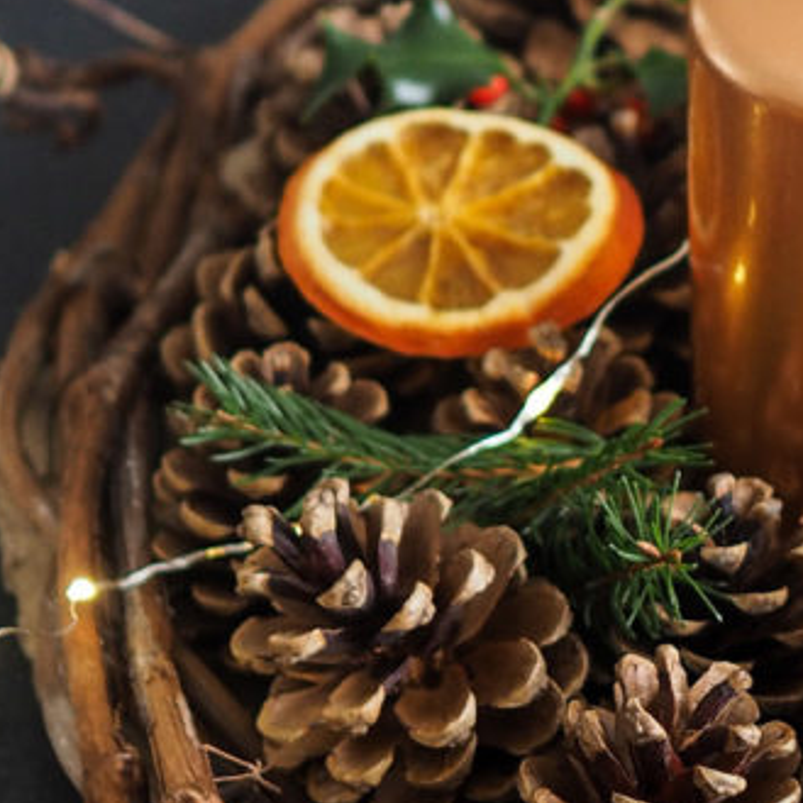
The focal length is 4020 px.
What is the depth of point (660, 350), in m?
0.838
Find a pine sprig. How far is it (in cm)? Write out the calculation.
Pixel: (506, 484)
Opposite edges: (196, 403), (699, 543)
Span in the image = sqrt((699 - 196)**2 + (543 - 403)**2) = 522 px
Actual span ~ 10.0 cm
Distance = focal length * actual span / span in the image = 4020 * 10.0 / 522 = 77.0 cm
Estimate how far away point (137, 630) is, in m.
0.753
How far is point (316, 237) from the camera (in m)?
0.813
